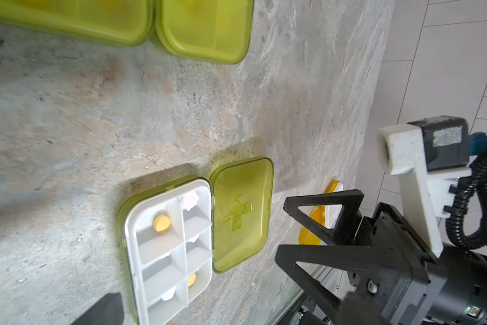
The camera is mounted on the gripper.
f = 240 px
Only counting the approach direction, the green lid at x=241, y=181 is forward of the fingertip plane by 12 cm.
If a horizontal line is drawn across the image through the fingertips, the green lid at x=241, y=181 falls above it.
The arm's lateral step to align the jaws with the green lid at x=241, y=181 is 1 cm to the right.
